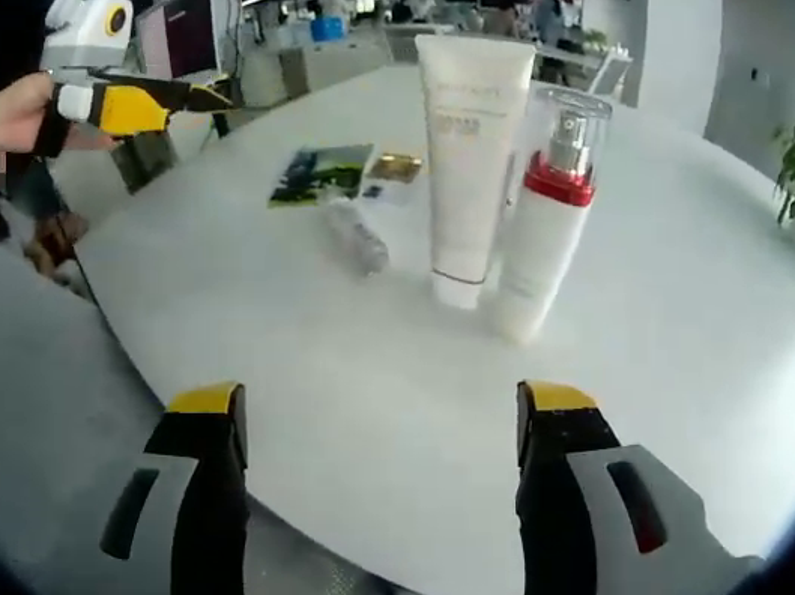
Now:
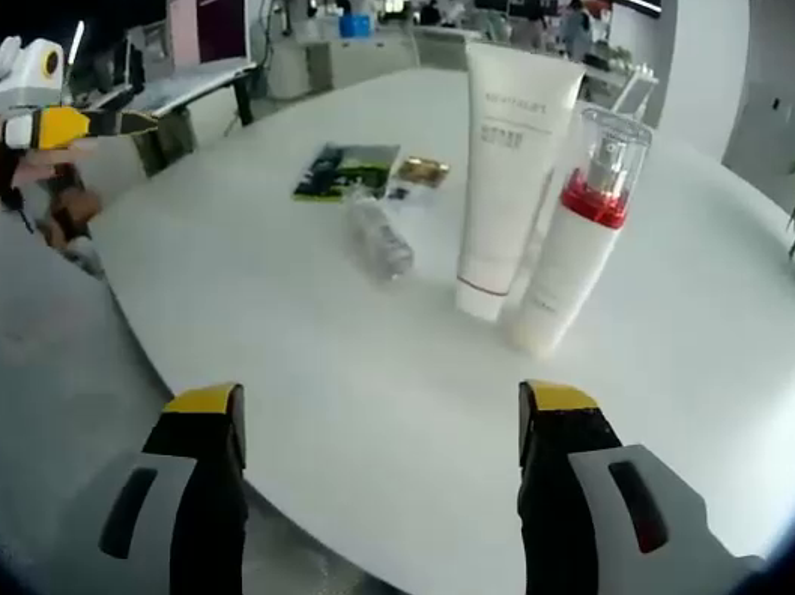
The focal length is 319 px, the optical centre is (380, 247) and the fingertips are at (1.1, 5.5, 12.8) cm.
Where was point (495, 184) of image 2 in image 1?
[456, 172]
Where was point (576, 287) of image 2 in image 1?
[550, 270]
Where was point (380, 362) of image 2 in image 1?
[363, 359]
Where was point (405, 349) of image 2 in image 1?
[385, 344]
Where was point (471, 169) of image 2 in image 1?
[432, 160]
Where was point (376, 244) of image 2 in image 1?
[351, 242]
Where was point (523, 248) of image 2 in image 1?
[493, 235]
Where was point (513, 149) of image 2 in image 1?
[471, 136]
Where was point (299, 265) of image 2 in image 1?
[279, 269]
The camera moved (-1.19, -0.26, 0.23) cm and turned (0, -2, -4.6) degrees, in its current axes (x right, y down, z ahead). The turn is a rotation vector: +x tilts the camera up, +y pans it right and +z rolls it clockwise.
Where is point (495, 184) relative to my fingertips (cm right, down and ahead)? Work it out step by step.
Same point in image 1: (456, 172)
Lens distortion: too large to triangulate
Depth by eye ~ 16.6 cm
Right of the camera ~ 6.3 cm
Down from the camera ~ -3.5 cm
Offset = (right, down, depth) - fingertips = (6.3, -3.5, 16.6) - (1.1, 5.5, 12.8) = (5.2, -9.0, 3.8) cm
Between the fingers? no
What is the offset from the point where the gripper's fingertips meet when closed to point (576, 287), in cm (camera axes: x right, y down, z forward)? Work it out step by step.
Same point in image 1: (550, 270)
Lens distortion: too large to triangulate
Depth by eye ~ 15.6 cm
Right of the camera ~ 11.1 cm
Down from the camera ~ 2.3 cm
Offset = (right, down, depth) - fingertips = (11.1, 2.3, 15.6) - (1.1, 5.5, 12.8) = (10.0, -3.2, 2.8) cm
Between the fingers? no
